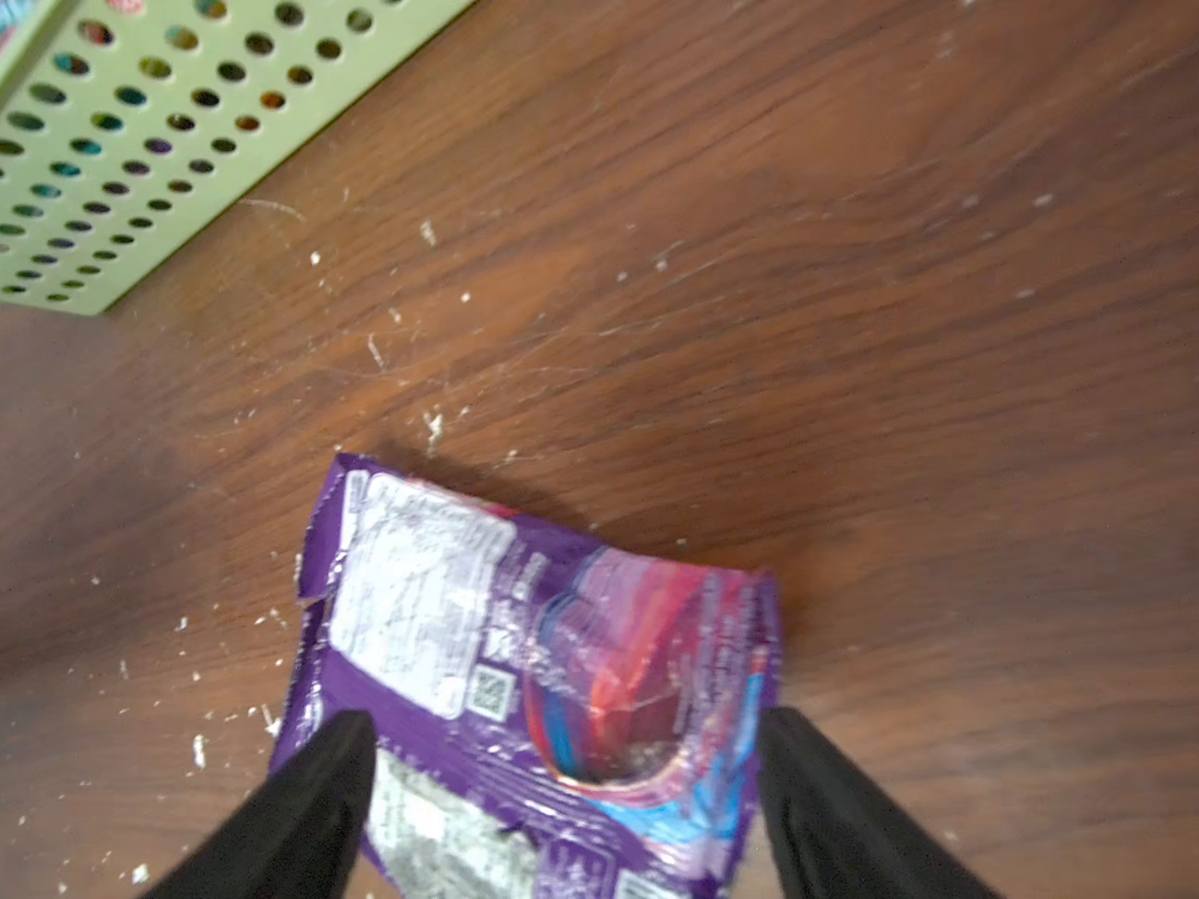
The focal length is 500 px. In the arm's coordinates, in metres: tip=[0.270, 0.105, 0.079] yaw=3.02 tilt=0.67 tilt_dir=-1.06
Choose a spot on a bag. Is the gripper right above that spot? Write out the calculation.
Bag: at (503, 639)
Spot straight below the gripper: (605, 668)
Error right in the picture ≈ -0.031 m
Error up in the picture ≈ 0.003 m
Picture right, in the arm's axes = (cos(yaw), sin(yaw)) = (cos(3.02), sin(3.02)) = (-0.993, 0.121)
Picture up, in the arm's axes = (-sin(yaw), cos(yaw)) = (-0.121, -0.993)
Move = error right × picture right + error up × picture up = -0.031 × (-0.993, 0.121) + 0.003 × (-0.121, -0.993) = (0.030, -0.007) m
Target = tip + move = (0.270, 0.105) + (0.030, -0.007) = (0.300, 0.098) m
Length of the move = √(0.030² + (-0.007)²) = 0.031 m
Lined up (within 0.02 m)? 0.031 ≥ 0.02, so no
